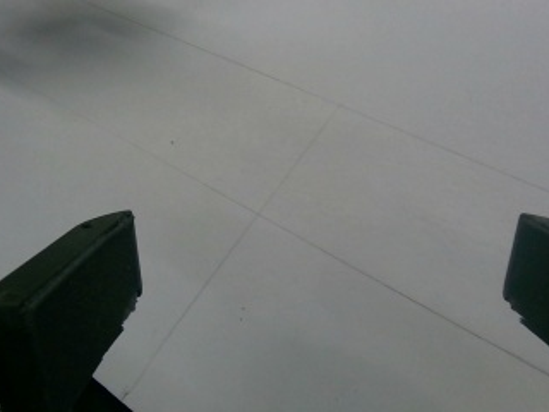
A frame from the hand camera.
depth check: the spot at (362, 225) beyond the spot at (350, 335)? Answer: yes
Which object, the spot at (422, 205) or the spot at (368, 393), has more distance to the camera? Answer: the spot at (422, 205)
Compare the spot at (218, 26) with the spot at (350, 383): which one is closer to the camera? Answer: the spot at (350, 383)
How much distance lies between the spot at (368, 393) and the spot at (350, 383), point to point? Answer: 0.3 inches
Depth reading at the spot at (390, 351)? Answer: 6.6 inches
